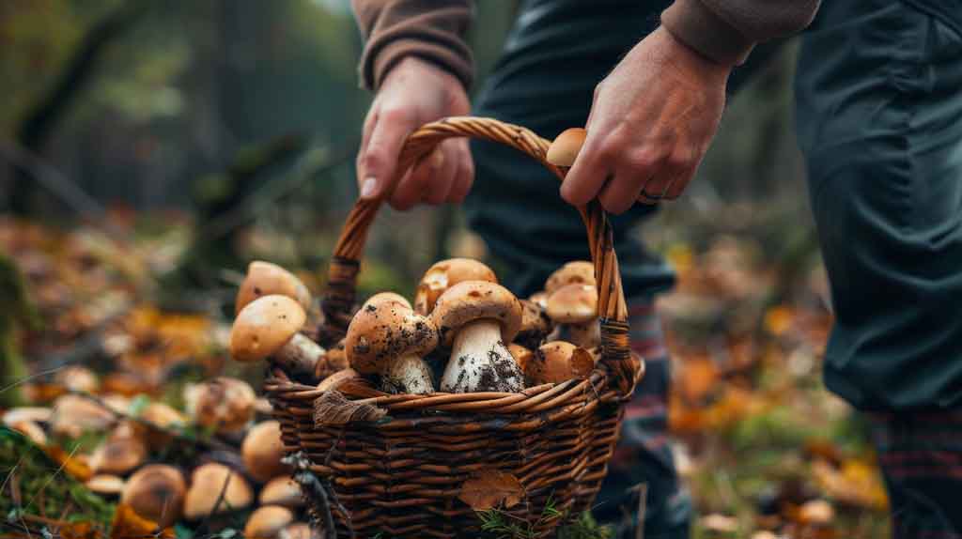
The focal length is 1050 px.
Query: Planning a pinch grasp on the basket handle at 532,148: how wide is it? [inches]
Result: approximately 7.1 inches
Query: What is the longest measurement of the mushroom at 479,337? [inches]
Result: approximately 2.8 inches
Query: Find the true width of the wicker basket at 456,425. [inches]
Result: approximately 9.6 inches
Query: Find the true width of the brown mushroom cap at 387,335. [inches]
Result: approximately 2.2 inches
